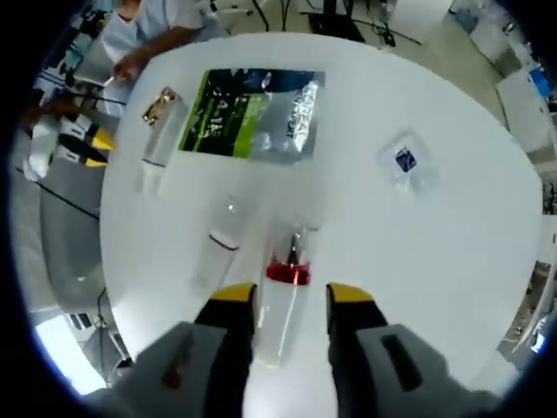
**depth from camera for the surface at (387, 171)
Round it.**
7 in

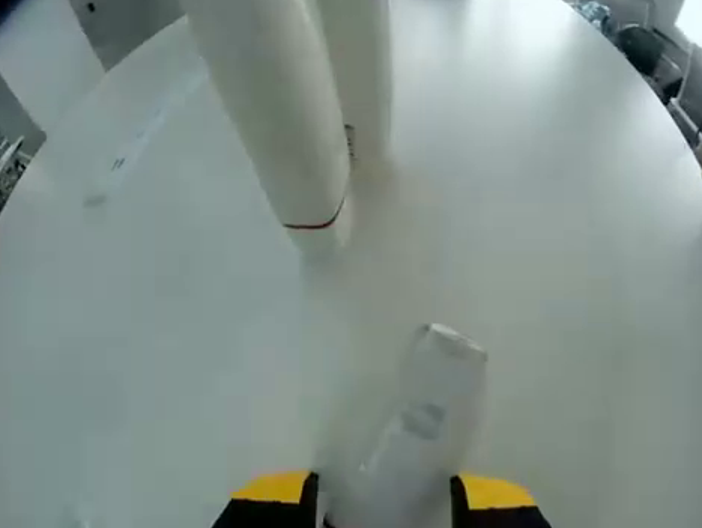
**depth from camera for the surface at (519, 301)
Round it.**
8 in

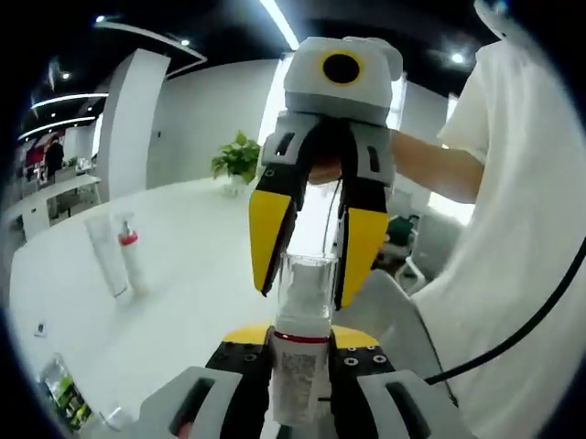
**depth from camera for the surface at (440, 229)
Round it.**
44 in

